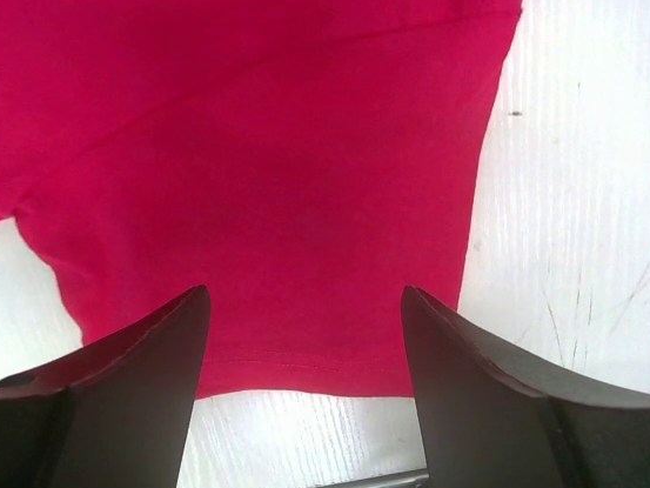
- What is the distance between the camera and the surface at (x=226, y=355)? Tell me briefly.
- Maybe 21.8 cm.
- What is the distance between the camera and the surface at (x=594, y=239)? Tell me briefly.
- Maybe 21.7 cm.
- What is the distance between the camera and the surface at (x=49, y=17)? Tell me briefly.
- Maybe 16.5 cm.
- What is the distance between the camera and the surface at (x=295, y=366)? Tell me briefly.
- Maybe 22.3 cm.
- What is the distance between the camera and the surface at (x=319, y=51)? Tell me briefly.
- Maybe 17.9 cm.
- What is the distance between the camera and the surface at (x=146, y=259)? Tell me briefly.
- Maybe 19.8 cm.
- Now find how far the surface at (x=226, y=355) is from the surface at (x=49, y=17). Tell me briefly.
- 15.7 cm
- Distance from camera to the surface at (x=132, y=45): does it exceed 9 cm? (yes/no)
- yes
